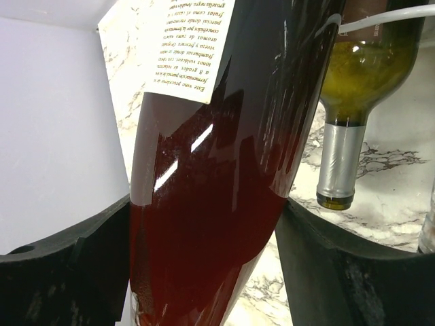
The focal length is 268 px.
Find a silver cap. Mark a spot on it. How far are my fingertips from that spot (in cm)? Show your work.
Where the fingertips would meet: at (209, 200), depth ~ 14.9 cm
Silver cap: at (338, 163), depth ~ 20.2 cm
Forward = object depth - fingertip depth = 20.2 - 14.9 = 5.3 cm
Right of the fingertips ~ 9.6 cm
Down from the fingertips ~ -2.1 cm
Distance = sqrt(forward**2 + right**2 + down**2) = sqrt(5.3**2 + 9.6**2 + (-2.1)**2) = 11.2 cm
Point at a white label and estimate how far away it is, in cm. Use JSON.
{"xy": [187, 47], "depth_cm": 7.6}
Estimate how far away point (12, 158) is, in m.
0.503
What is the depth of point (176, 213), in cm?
8.9
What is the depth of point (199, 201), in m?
0.087
